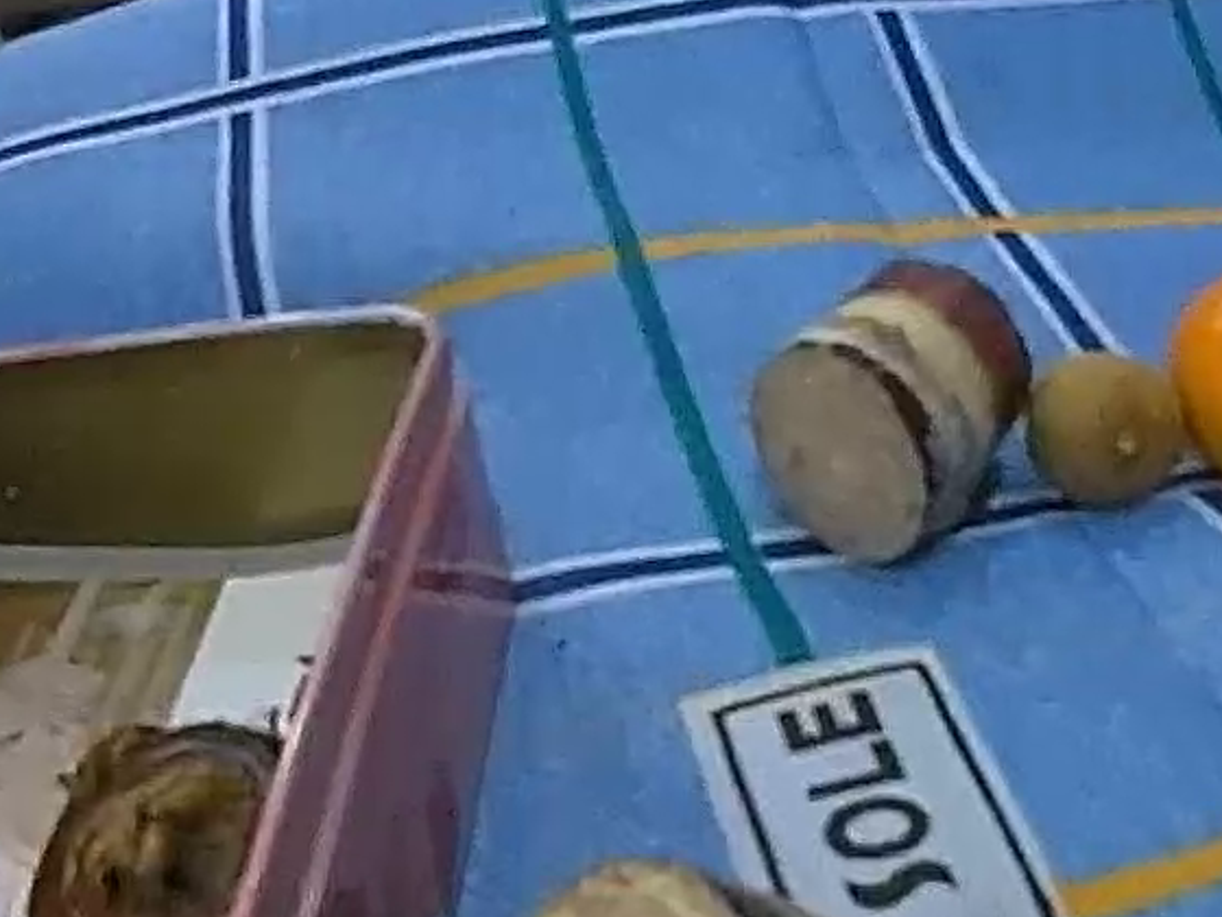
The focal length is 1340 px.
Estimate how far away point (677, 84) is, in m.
0.28
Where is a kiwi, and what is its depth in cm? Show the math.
Pixel: (1100, 429)
Endpoints: (1106, 352), (1106, 505)
Size in pixels = 505 − 352 = 153 px
Physical size ≈ 2.5 cm
Distance = focal length × physical size / size in pixels = 1340 × 2.5 / 153 = 21.9 cm
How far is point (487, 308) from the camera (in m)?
0.25
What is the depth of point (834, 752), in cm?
17.9
